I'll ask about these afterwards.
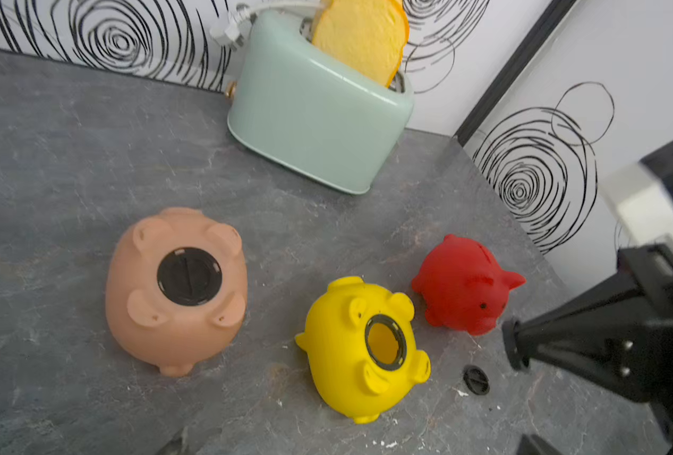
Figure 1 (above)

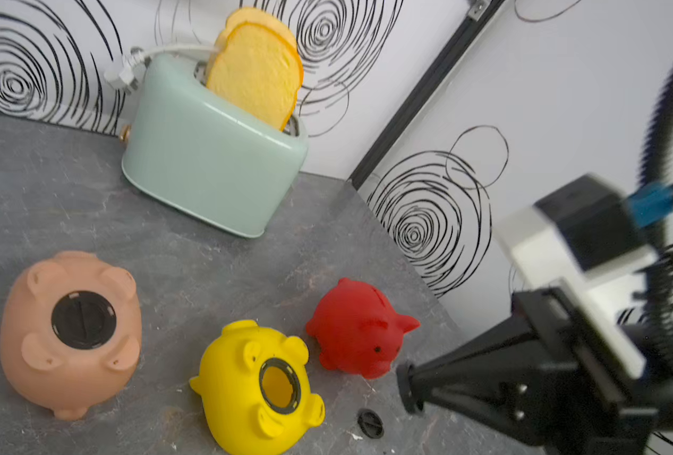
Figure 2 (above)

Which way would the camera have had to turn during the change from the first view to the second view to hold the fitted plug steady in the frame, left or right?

Left

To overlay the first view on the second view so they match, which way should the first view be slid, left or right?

Left

